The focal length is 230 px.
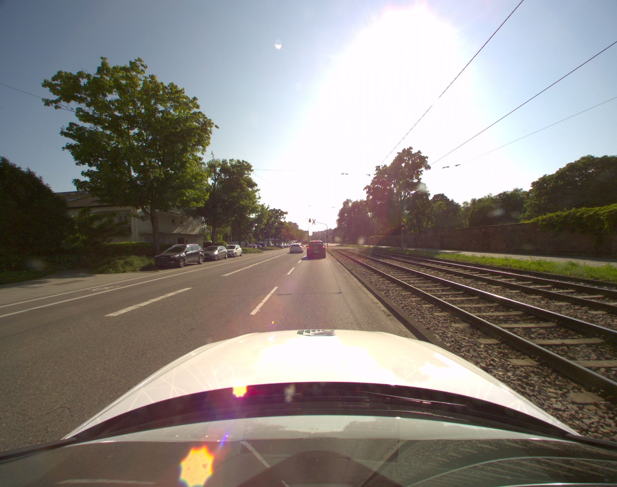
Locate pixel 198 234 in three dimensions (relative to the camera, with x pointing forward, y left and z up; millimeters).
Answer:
(36281, 17969, 1191)

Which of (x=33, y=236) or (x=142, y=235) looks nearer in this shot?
(x=33, y=236)

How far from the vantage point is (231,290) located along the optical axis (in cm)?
719

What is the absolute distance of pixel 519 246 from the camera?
53.2 ft

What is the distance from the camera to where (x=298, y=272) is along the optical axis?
1160 centimetres

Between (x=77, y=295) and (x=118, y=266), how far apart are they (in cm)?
785

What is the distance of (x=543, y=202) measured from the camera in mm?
50847

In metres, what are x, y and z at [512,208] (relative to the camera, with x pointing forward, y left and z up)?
(72.08, -62.45, 10.48)

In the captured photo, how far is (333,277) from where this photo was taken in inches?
379

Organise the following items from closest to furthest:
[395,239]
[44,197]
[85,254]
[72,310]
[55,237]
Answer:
[72,310]
[44,197]
[55,237]
[85,254]
[395,239]

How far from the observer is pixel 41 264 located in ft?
45.1

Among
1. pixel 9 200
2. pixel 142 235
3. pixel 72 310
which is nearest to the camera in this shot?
pixel 72 310

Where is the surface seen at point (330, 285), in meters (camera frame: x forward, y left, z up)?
(7.76, -0.60, -1.45)

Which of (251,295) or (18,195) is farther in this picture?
(18,195)

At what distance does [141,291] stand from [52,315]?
2.58 meters

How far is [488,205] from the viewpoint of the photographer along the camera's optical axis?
79061 mm

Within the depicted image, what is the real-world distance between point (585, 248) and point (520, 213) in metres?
77.0

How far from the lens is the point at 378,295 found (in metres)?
6.13

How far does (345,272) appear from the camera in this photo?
36.1ft

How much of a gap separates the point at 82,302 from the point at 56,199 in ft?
43.4

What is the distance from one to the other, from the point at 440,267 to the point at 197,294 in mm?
10431

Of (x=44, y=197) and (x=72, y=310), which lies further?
(x=44, y=197)

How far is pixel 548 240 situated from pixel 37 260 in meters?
30.6
